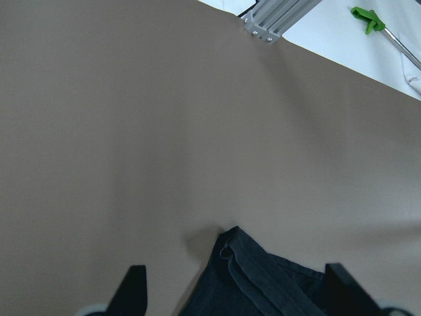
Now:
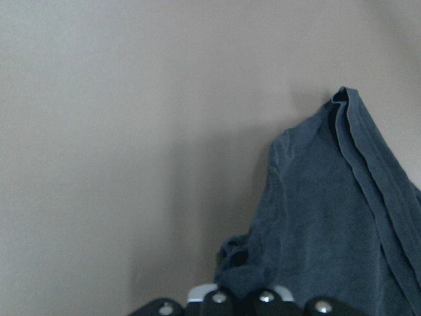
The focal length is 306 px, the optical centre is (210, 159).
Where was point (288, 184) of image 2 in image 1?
out of view
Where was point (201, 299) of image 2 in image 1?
out of view
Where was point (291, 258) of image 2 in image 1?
out of view
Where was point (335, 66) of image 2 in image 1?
[249, 208]
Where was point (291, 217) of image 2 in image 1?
out of view
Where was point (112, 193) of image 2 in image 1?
out of view
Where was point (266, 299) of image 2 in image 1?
out of view
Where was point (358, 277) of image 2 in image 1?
out of view
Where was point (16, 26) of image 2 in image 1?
out of view
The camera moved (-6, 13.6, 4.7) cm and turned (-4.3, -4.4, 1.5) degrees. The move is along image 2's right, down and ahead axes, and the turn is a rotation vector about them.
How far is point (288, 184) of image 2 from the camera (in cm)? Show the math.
Match in image 1: out of view, so can't triangulate
Estimated depth: about 23.6 cm
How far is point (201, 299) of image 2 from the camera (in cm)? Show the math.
Match in image 1: out of view, so can't triangulate
Estimated depth: about 11.2 cm
